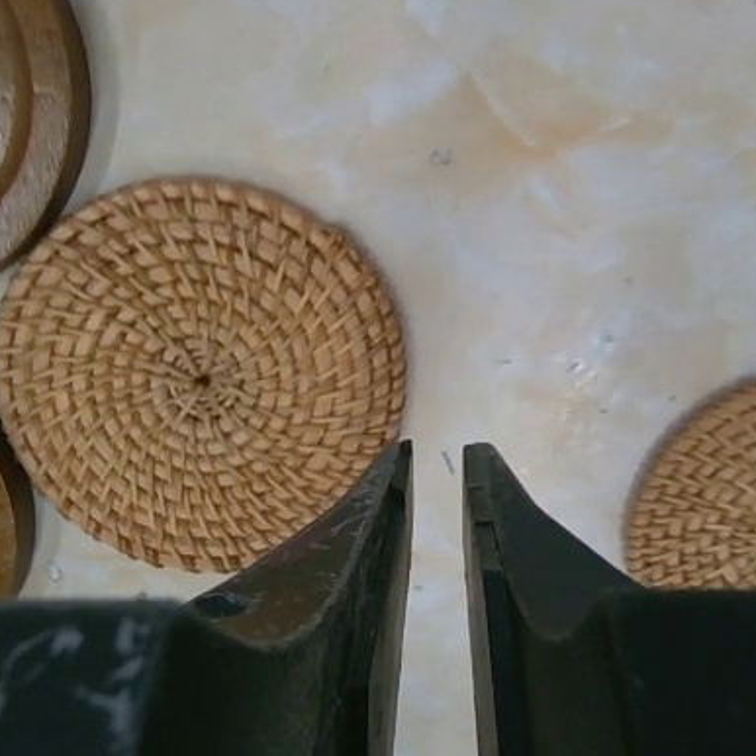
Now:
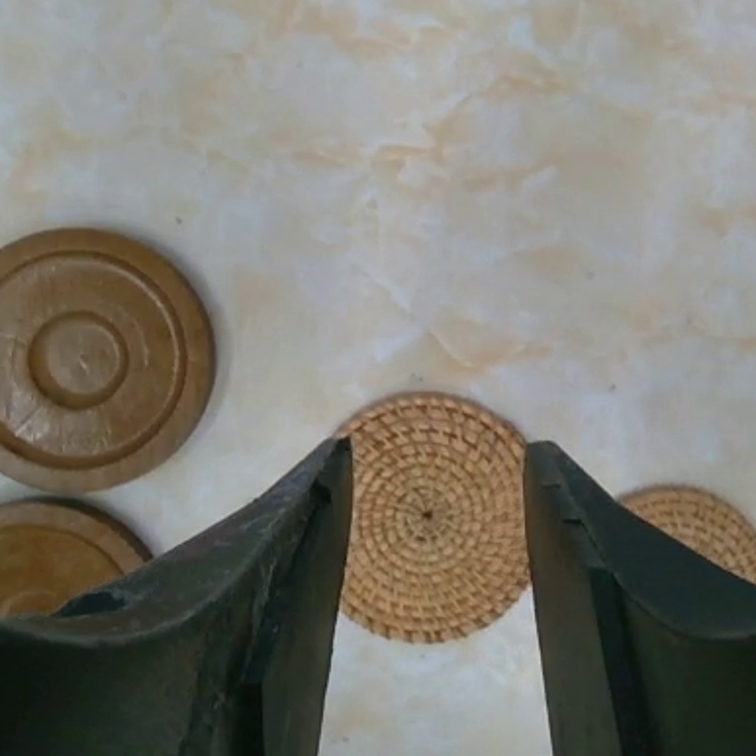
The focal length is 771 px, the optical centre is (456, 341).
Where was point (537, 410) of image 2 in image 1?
[634, 232]
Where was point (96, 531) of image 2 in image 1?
out of view
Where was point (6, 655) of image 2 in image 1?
on the gripper
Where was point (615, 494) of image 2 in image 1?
[741, 375]
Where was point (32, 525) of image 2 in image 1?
out of view
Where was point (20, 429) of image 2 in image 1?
out of view
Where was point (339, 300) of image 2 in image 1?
[313, 5]
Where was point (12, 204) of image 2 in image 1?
out of view
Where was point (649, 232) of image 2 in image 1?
out of view
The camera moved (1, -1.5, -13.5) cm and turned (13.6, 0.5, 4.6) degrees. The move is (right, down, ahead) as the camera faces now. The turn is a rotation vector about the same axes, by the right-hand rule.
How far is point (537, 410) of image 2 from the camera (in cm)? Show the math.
Match in image 1: (634, 232)
Lens distortion: small
Without the rotation = (634, 232) rotated by (-13.6, -0.5, -4.6) degrees = (624, 402)
Disparity in x = 624 - 537 = 87 px
Pixels from centre = 624 - 456 = 168 px
Depth = (focal length × move right - pixels from centre × move ahead) / disparity = (771 × 1 - 168 × (-13.5)) / 87 = (771 - (-2268)) / 87 = 3039 / 87 = 34.9 cm
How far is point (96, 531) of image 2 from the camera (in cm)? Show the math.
Match in image 1: out of view, so can't triangulate
Estimated depth ≈ 31.4 cm
